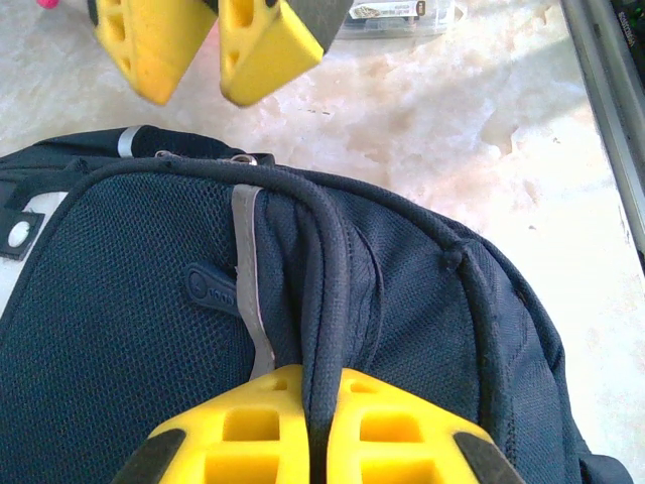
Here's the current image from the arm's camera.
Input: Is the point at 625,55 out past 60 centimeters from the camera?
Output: No
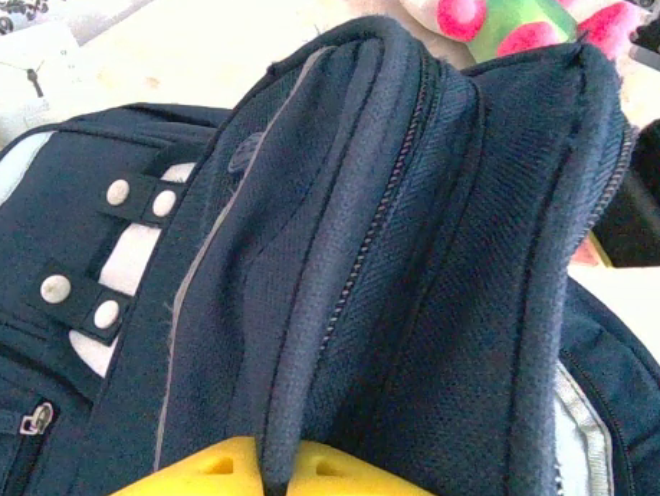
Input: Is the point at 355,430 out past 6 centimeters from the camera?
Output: Yes
